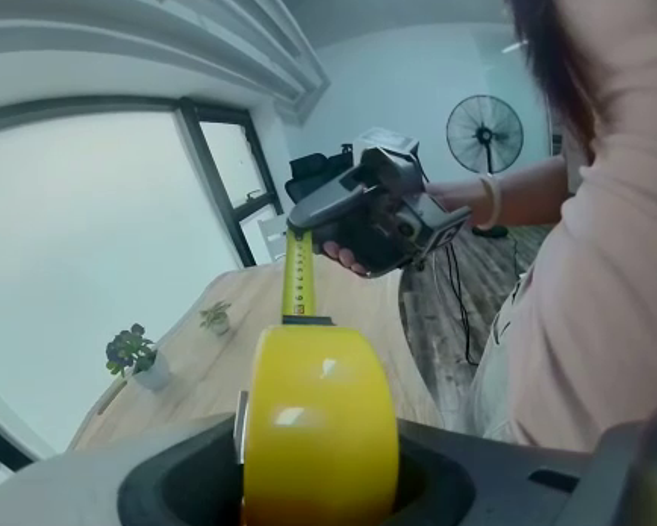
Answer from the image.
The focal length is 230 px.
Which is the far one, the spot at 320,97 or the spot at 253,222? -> the spot at 320,97
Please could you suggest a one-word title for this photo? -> Measuring
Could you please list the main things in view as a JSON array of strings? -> ["tape measure", "table", "potted plants", "fan", "window", "person", "handheld device", "cables"]
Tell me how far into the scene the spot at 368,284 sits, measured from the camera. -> approximately 598 millimeters
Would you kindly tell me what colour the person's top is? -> Pale pink
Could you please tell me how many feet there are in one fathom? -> There are six feet in one fathom.
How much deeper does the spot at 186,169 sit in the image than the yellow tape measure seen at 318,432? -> approximately 1212 millimeters
